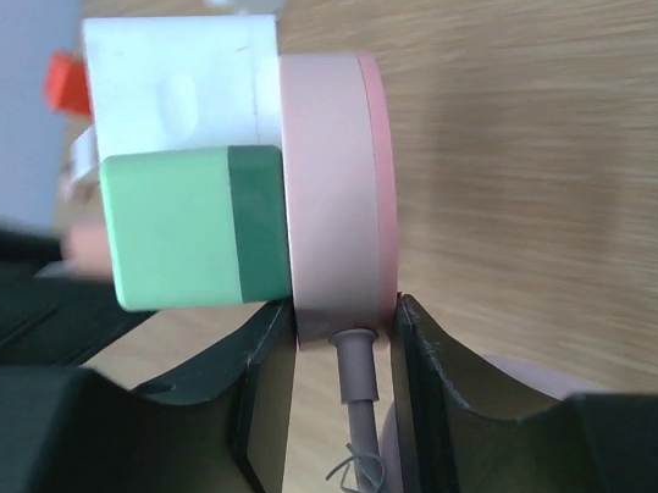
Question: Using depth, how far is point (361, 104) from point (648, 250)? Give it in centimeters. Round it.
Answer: About 15 cm apart.

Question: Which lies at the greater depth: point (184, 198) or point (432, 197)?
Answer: My answer is point (432, 197).

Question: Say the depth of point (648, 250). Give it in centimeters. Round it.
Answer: Roughly 20 cm from the viewpoint.

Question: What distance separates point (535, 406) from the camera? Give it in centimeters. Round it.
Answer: 6 cm from the camera.

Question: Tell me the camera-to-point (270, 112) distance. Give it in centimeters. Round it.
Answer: 14 cm, roughly.

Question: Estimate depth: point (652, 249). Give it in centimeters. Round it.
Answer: Depth: 20 cm.

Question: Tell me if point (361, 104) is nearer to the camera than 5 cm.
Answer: no

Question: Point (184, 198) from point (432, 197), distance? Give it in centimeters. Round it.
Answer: It's about 18 cm.

